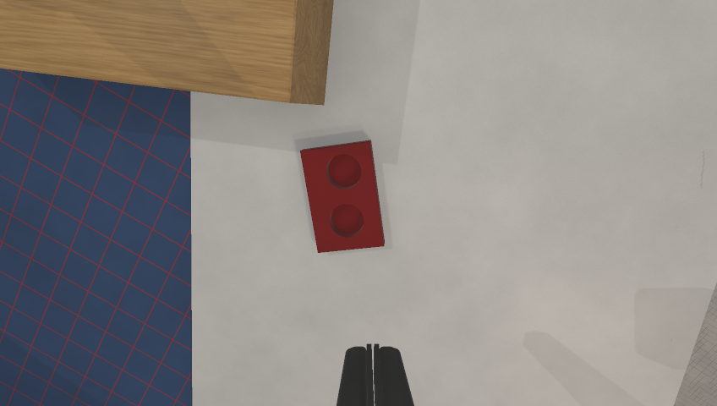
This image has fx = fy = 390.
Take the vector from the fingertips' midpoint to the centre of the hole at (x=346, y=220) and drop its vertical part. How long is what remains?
1 inch

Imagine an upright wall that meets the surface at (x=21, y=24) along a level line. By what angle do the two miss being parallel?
90°

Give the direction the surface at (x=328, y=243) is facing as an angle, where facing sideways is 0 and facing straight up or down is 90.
90°

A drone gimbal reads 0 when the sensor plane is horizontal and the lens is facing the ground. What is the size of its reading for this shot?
15°

